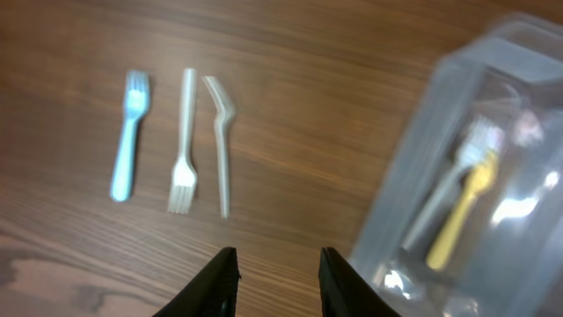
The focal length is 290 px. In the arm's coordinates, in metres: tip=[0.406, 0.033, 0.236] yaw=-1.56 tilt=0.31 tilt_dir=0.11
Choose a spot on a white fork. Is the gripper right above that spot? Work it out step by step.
White fork: pixel (185, 176)
Spot straight below the gripper: (288, 157)
Gap right in the picture ≈ -0.125 m
Gap up in the picture ≈ -0.025 m
Picture right, in the arm's axes = (cos(yaw), sin(yaw)) = (cos(-1.56), sin(-1.56)) = (0.011, -1.000)
Picture up, in the arm's axes = (-sin(yaw), cos(yaw)) = (1.000, 0.011)
Move = gap right × picture right + gap up × picture up = -0.125 × (0.011, -1.000) + (-0.025) × (1.000, 0.011) = (-0.026, 0.125) m
New position = tip + move = (0.406, 0.033) + (-0.026, 0.125) = (0.380, 0.158) m
Distance to move = √((-0.026)² + 0.125²) = 0.128 m
Lined up (within 0.02 m)? 0.128 ≥ 0.02, so no
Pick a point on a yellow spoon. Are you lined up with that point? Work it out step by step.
Yellow spoon: pixel (481, 176)
Spot straight below the gripper: (288, 157)
Gap right in the picture ≈ 0.223 m
Gap up in the picture ≈ -0.019 m
Picture right, in the arm's axes = (cos(yaw), sin(yaw)) = (cos(-1.56), sin(-1.56)) = (0.011, -1.000)
Picture up, in the arm's axes = (-sin(yaw), cos(yaw)) = (1.000, 0.011)
Move = gap right × picture right + gap up × picture up = 0.223 × (0.011, -1.000) + (-0.019) × (1.000, 0.011) = (-0.017, -0.223) m
New position = tip + move = (0.406, 0.033) + (-0.017, -0.223) = (0.389, -0.190) m
Distance to move = √((-0.017)² + (-0.223)²) = 0.224 m
Lined up (within 0.02 m)? 0.224 ≥ 0.02, so no
